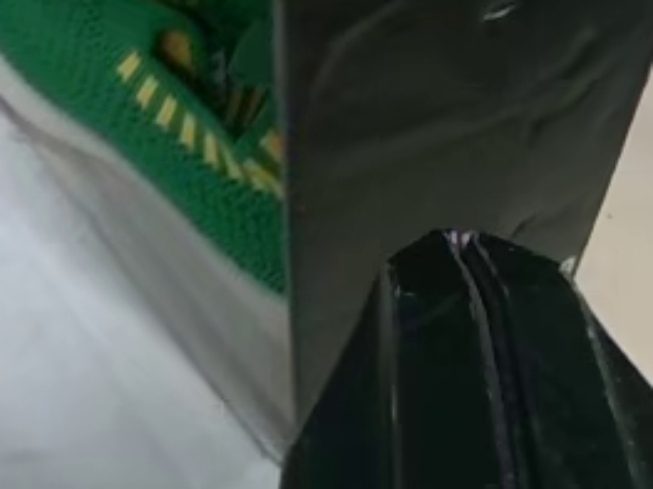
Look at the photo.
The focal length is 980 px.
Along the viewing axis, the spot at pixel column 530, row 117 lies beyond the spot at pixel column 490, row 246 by 4.3 cm.
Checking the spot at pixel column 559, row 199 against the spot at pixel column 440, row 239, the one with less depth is the spot at pixel column 440, row 239.
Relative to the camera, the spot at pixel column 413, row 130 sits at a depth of 11.8 cm.
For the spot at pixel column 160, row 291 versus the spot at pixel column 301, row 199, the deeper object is the spot at pixel column 160, row 291.
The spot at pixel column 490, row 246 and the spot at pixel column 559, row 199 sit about 6.8 cm from each other.
